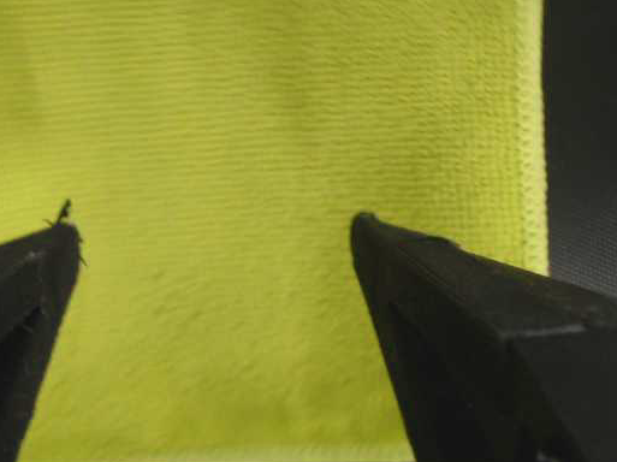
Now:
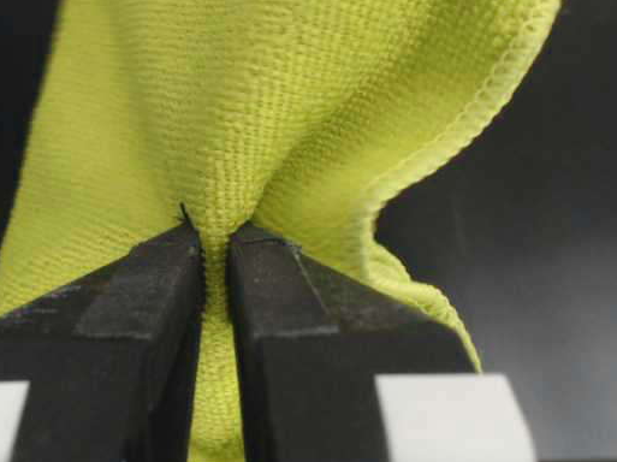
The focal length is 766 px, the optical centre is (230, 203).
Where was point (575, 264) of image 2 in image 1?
out of view
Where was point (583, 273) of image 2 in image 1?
out of view
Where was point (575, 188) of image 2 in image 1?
out of view
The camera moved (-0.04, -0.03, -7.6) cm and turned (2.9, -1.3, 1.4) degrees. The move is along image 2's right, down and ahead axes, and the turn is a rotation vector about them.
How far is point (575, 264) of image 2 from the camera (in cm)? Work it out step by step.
Same point in image 1: out of view, so can't triangulate
Depth: about 24.7 cm
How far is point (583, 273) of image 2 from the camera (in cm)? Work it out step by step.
Same point in image 1: out of view, so can't triangulate
Depth: about 24.7 cm
